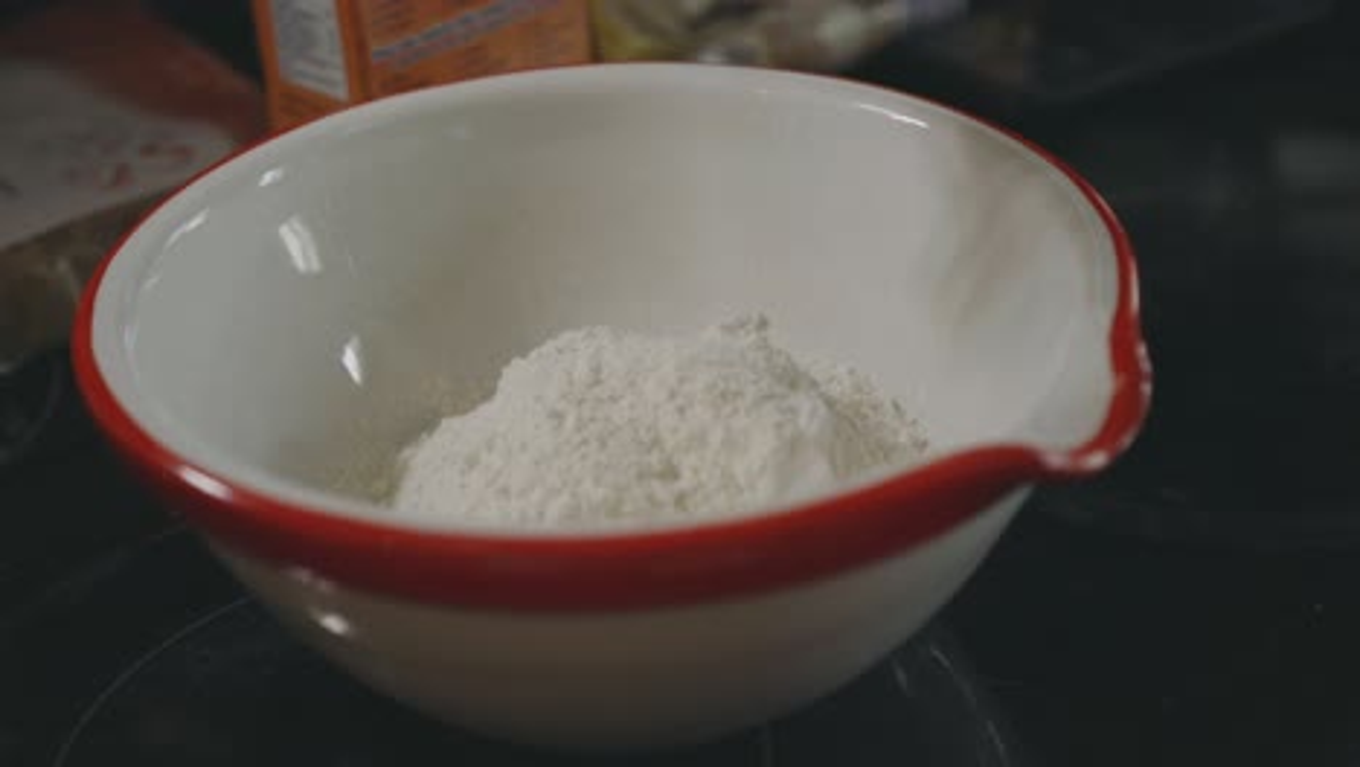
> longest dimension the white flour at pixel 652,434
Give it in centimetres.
11.3 cm
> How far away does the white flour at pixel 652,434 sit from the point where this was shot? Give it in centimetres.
49.7 cm
